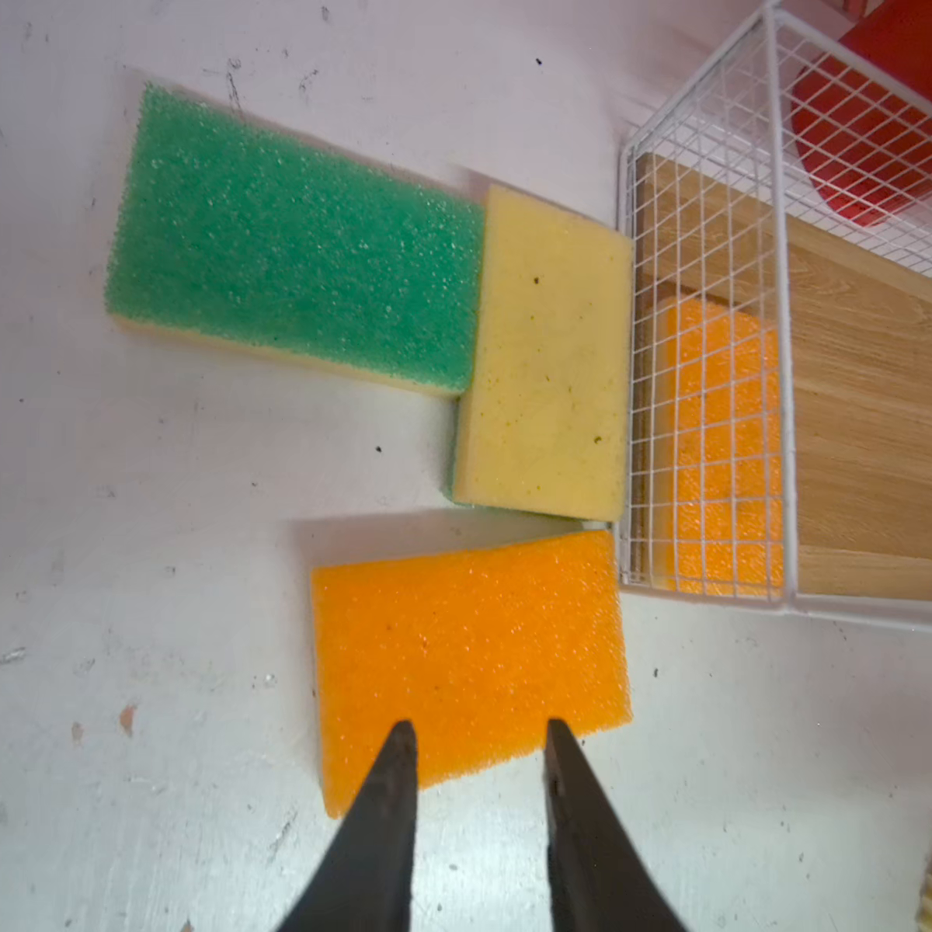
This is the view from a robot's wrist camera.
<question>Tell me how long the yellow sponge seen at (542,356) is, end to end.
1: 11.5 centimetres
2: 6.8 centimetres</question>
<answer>1: 11.5 centimetres</answer>
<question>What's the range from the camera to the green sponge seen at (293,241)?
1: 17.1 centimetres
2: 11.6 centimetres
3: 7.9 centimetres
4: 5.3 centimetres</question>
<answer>1: 17.1 centimetres</answer>
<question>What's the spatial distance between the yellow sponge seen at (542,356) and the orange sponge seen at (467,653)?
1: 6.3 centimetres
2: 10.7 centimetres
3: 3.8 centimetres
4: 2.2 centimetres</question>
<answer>2: 10.7 centimetres</answer>
